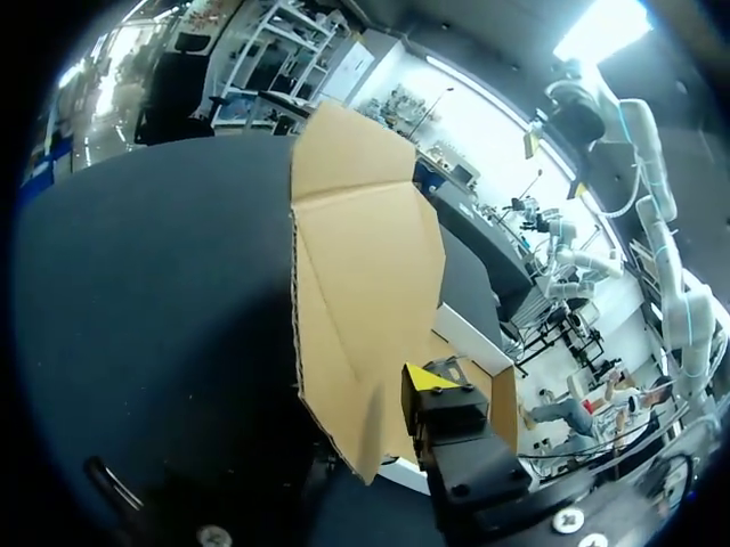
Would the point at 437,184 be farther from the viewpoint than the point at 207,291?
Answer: Yes
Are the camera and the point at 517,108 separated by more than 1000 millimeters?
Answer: Yes
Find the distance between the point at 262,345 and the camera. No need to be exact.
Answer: 167 millimeters
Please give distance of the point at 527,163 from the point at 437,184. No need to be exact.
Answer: 1838 millimeters
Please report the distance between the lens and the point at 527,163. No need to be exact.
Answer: 3376 millimeters
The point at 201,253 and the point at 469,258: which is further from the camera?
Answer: The point at 469,258
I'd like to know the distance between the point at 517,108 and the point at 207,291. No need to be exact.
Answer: 4797 millimeters
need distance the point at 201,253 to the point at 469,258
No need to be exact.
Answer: 620 millimeters
